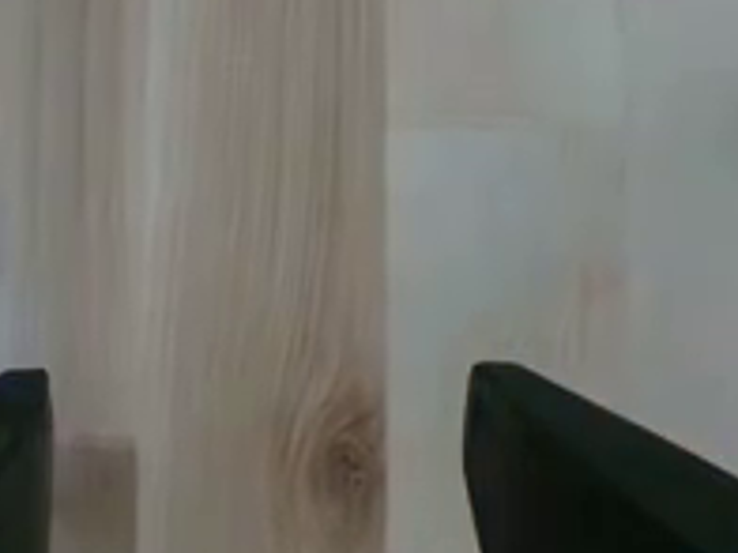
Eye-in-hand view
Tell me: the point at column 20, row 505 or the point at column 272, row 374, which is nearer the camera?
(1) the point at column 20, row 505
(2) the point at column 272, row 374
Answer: 1
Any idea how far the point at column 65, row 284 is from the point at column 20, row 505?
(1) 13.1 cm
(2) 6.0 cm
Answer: 1
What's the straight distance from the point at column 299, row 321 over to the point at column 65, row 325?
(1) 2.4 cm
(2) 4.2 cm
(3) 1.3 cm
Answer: 2
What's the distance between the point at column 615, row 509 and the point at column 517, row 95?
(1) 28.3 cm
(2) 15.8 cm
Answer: 2
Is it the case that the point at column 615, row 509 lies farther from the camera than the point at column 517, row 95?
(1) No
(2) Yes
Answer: 1
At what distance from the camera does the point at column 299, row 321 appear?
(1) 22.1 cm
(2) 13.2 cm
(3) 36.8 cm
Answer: 1
